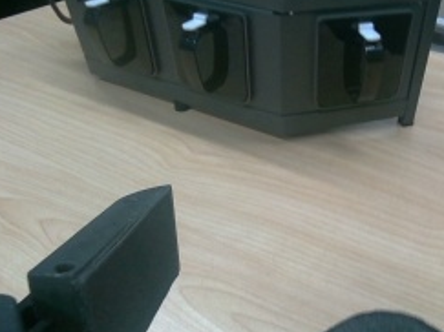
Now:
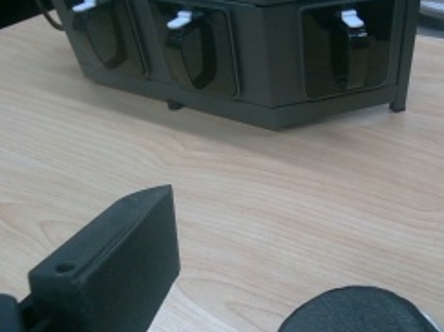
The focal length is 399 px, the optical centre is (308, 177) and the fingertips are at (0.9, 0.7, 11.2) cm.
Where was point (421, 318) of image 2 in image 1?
out of view
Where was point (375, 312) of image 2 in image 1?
out of view
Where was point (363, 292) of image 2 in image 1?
[391, 318]
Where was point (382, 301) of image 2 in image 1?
[411, 329]
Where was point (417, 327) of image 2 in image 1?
out of view
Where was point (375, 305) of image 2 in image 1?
out of view
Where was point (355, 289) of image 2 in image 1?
[383, 314]
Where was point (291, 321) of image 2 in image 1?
out of view
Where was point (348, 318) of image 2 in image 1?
out of view
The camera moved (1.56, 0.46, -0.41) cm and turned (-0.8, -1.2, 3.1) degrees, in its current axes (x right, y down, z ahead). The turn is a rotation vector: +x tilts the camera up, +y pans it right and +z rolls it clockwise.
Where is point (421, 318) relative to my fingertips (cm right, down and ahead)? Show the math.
Match in image 1: out of view, so can't triangulate
Estimated depth ≈ 14.2 cm
Right of the camera = (x - centre x) * depth / focal length = (421 - 308) * 14.2 / 399 = 4.0 cm
Down from the camera = (y - centre y) * depth / focal length = (318 - 177) * 14.2 / 399 = 5.0 cm
From the fingertips = (right, down, depth) - fingertips = (4.0, 5.0, 14.2) - (0.9, 0.7, 11.2) = (3.1, 4.3, 3.0) cm
Would closing now pinch that exact spot? no
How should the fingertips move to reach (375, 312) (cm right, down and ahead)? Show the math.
Match in image 1: out of view, so can't triangulate
Estimated depth ≈ 14.3 cm
Right of the camera = (x - centre x) * depth / focal length = (375 - 308) * 14.3 / 399 = 2.4 cm
Down from the camera = (y - centre y) * depth / focal length = (312 - 177) * 14.3 / 399 = 4.8 cm
From the fingertips = (right, down, depth) - fingertips = (2.4, 4.8, 14.3) - (0.9, 0.7, 11.2) = (1.5, 4.1, 3.1) cm
Would closing now pinch that exact spot? no
